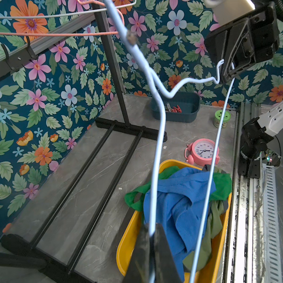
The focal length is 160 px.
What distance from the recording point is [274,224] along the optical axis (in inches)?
17.60

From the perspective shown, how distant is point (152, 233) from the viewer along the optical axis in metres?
0.081

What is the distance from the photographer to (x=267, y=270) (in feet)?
1.283

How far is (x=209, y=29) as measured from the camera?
66.3 cm

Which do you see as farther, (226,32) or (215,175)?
(215,175)

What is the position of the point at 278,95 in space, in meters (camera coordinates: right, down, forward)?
(0.667, -0.210, 0.712)

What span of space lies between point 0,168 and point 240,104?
106.9cm

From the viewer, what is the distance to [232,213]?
1.608 feet

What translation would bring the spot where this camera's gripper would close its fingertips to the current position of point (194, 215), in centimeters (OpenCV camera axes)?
(12.9, 13.0, 30.6)

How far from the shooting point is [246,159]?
0.577 metres

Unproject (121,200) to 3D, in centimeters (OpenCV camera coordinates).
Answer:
(-6.9, 20.3, 59.0)

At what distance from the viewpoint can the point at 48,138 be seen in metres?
0.703

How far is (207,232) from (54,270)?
1.454ft

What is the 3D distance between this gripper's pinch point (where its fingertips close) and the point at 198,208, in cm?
37.4

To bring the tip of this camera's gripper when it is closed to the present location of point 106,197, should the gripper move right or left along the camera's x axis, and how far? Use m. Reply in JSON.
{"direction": "left", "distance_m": 0.132}

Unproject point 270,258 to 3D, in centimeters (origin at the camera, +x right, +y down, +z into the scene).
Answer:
(35.7, 30.3, 40.4)

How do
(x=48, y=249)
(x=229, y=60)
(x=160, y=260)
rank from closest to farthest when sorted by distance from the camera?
(x=160, y=260) < (x=229, y=60) < (x=48, y=249)

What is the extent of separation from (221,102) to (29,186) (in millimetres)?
992

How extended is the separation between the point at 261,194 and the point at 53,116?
84.9cm

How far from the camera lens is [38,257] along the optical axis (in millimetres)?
501

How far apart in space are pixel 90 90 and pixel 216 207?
0.774m

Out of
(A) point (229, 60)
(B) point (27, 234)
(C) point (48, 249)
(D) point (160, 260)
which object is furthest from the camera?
(B) point (27, 234)

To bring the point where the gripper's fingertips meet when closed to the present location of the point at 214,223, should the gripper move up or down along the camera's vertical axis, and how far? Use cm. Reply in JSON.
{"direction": "down", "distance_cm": 16.1}

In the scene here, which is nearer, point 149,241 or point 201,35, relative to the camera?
point 149,241

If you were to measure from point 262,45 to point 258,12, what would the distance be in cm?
4.3

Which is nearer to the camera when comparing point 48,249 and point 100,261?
point 100,261

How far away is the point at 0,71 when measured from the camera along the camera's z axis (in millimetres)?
507
